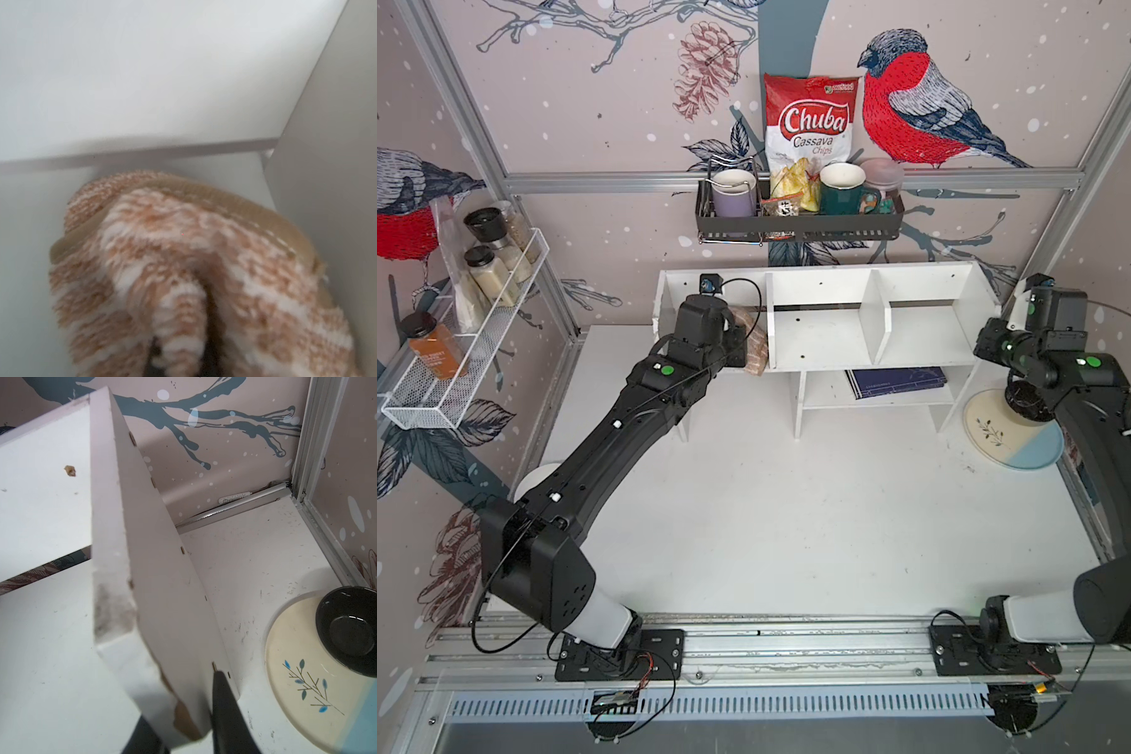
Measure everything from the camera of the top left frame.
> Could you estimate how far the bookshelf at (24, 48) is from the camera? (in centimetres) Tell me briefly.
In camera coordinates, the bookshelf at (24, 48) has a depth of 10.1 cm.
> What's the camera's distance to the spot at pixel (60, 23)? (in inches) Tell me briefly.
Looking through the camera, the spot at pixel (60, 23) is about 3.8 in away.
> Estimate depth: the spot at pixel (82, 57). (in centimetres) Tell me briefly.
The spot at pixel (82, 57) lies at roughly 10.8 cm from the camera.
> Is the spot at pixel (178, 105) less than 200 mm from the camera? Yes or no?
yes
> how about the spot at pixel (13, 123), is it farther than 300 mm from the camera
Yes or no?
no
